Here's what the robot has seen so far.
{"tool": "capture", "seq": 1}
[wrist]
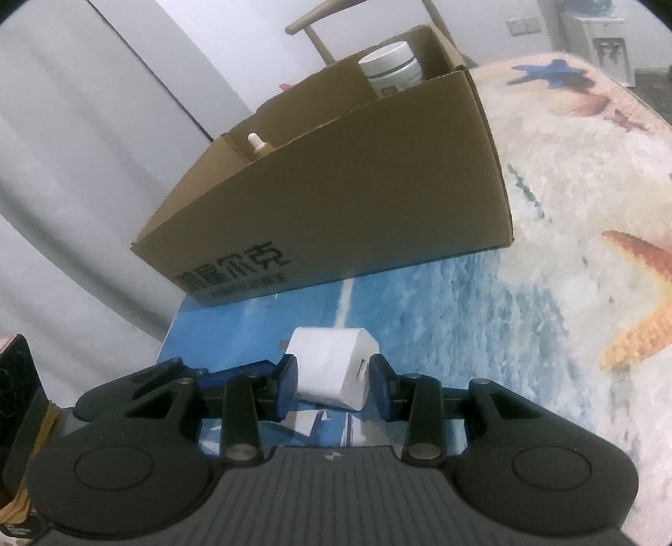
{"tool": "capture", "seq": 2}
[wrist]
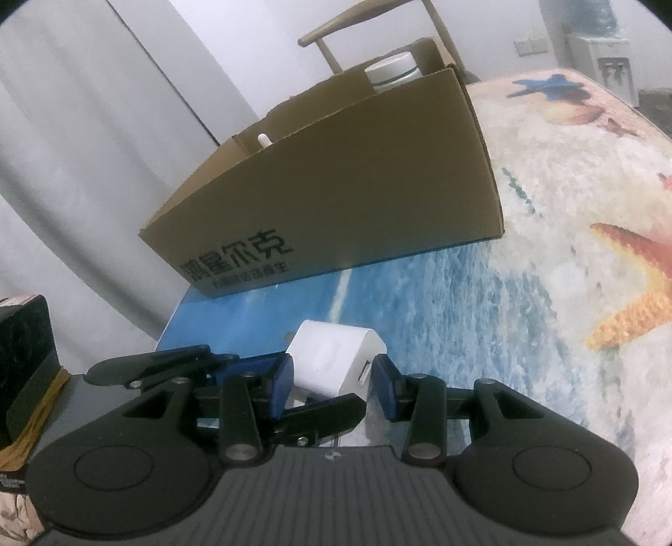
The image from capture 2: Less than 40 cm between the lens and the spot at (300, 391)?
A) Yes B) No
A
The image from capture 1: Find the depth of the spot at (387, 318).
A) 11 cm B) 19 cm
B
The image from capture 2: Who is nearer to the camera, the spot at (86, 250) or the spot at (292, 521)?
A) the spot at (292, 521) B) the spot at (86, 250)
A
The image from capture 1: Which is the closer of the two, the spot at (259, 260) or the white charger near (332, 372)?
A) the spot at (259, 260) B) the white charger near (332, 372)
B
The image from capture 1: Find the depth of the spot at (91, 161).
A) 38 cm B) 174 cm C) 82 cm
C
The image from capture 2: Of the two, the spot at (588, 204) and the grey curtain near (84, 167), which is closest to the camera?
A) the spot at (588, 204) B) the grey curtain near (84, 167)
A
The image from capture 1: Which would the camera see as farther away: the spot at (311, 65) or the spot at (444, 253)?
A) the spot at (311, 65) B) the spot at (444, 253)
A
